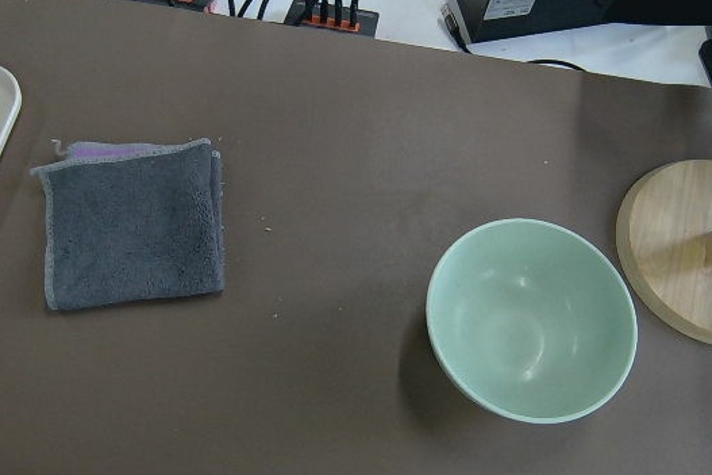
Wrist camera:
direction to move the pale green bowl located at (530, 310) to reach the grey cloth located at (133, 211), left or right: left
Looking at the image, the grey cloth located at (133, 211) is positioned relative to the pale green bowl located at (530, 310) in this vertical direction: up.
